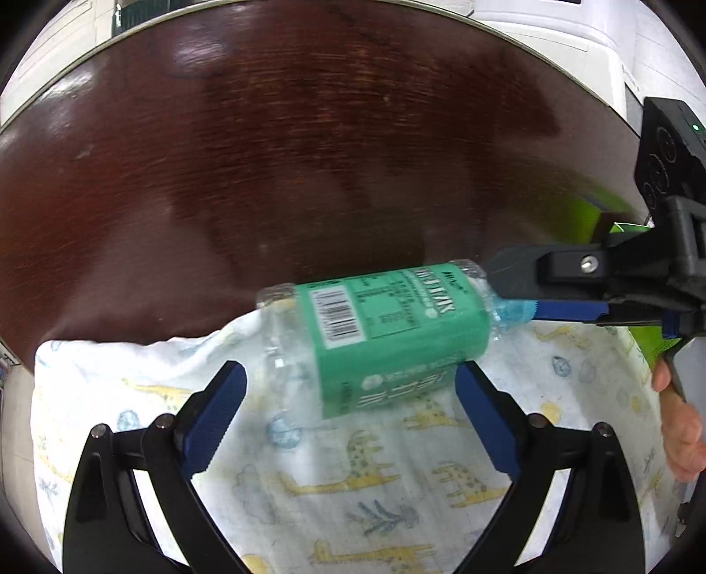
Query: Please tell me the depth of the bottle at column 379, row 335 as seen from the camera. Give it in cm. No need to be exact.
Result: About 9 cm from the camera.
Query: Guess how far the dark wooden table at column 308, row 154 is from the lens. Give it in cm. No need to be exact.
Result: Somewhere near 8 cm.
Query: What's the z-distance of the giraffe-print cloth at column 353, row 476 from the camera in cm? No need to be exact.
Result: About 10 cm from the camera.
